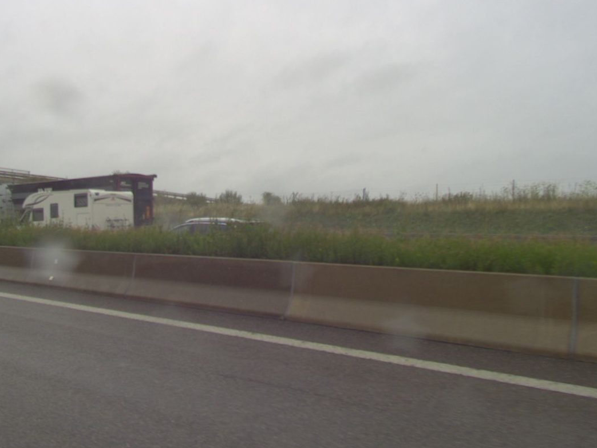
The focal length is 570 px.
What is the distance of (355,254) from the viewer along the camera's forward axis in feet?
27.7

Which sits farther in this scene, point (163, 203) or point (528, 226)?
point (528, 226)

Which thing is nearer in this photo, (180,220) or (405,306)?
(405,306)

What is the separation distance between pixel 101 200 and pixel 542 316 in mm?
19226

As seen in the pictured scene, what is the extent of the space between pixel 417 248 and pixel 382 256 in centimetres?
64

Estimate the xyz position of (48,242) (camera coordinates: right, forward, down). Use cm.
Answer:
(-584, 1273, 43)

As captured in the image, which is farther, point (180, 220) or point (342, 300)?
point (180, 220)

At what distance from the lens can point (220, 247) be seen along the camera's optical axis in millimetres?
10362

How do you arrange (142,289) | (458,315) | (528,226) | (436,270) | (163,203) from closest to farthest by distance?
(458,315), (436,270), (142,289), (163,203), (528,226)

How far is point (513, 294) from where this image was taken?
6.75m

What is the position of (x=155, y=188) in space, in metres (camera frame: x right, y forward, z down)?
(-7.15, 27.91, -1.70)

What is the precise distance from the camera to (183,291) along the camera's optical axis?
31.2 feet

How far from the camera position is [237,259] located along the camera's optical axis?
9908mm

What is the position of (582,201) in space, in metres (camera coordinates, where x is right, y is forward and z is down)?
(13.44, 29.55, -1.06)

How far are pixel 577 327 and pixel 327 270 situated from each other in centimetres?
311

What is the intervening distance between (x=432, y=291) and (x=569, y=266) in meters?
1.46

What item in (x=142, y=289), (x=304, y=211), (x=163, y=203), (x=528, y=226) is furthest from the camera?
(x=304, y=211)

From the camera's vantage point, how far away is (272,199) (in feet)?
142

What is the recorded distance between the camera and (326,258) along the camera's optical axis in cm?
848

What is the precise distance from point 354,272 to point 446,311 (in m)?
1.45

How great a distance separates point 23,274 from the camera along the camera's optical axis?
12226 millimetres

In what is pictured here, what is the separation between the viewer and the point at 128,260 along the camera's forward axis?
35.5 feet

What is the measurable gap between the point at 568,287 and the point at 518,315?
59 cm
